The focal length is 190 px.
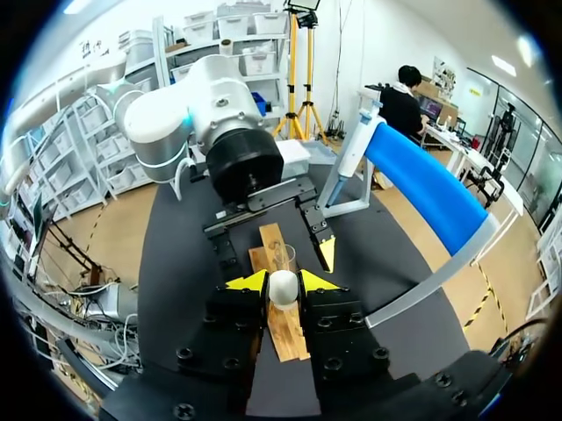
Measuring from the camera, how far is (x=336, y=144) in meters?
2.377

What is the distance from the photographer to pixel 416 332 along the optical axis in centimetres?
23.3

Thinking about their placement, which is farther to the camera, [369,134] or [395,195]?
[395,195]

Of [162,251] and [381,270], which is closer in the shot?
[381,270]

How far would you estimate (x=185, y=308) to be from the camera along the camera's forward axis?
11.64 inches

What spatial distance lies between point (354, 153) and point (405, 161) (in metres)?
0.091

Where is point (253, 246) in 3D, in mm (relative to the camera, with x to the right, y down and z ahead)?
(-71, 95, 407)

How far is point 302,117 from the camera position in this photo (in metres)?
2.216

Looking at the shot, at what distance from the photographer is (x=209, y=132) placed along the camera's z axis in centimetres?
19.8

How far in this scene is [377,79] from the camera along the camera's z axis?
2.130 metres

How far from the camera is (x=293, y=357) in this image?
9.02 inches

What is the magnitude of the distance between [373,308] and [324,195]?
272 millimetres

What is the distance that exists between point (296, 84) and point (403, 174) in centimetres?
225.2

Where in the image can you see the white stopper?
(284, 290)

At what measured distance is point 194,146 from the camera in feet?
5.618

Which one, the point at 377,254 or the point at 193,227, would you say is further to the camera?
the point at 193,227

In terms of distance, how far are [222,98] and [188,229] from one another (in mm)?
364

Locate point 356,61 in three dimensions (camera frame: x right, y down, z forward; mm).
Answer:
(1006, -2014, 1884)
